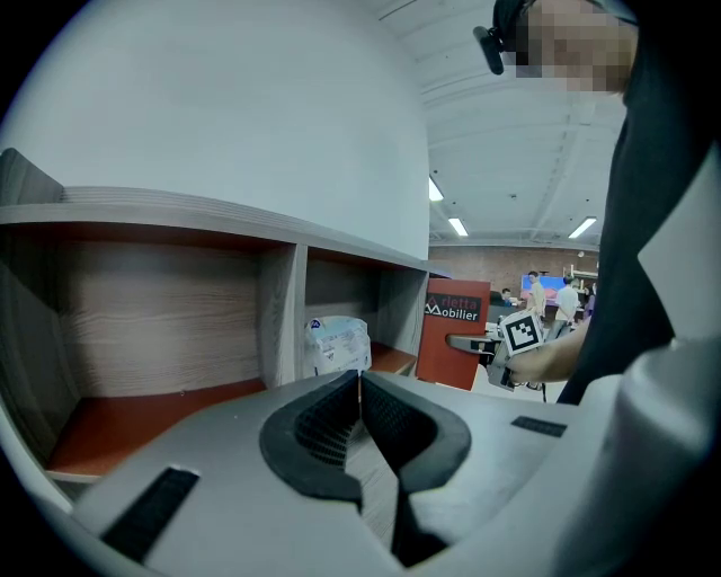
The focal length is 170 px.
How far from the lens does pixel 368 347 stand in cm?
31.7

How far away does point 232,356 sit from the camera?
0.21 m

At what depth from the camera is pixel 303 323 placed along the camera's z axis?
0.15 meters

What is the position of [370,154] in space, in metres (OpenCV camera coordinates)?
(0.026, -0.355, 0.379)

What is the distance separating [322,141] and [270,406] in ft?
1.34

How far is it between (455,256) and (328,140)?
559.2cm

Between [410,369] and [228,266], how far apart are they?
16.83 inches

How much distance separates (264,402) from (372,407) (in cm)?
6.2

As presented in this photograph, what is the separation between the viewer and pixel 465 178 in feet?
7.02

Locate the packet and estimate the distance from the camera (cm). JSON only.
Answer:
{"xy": [335, 345], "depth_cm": 26.4}

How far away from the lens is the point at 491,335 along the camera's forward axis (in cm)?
29.8

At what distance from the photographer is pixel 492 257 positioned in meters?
4.08

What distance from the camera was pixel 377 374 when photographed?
10.0 centimetres

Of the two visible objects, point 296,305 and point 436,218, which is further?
point 436,218

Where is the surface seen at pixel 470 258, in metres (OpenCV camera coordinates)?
(3.292, -0.934, 4.545)

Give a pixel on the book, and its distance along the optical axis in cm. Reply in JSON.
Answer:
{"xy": [455, 333], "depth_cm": 34.9}

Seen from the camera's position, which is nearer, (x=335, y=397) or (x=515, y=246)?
(x=335, y=397)

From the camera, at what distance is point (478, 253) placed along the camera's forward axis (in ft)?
14.36

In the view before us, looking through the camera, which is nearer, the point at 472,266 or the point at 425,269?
the point at 425,269
